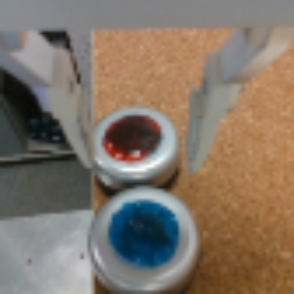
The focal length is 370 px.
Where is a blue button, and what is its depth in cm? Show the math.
Position in the image: (145, 232)
Opposite edges: (110, 234), (176, 234)
Span in pixels = 176 - 110 = 66 px
Real span ≈ 4.0 cm
Distance = focal length × real span / span in pixels = 370 × 4.0 / 66 = 22.4 cm
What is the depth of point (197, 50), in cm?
38.2
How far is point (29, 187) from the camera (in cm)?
182.1
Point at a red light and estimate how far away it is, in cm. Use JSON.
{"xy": [131, 138], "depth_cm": 26.7}
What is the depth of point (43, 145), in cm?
187.7
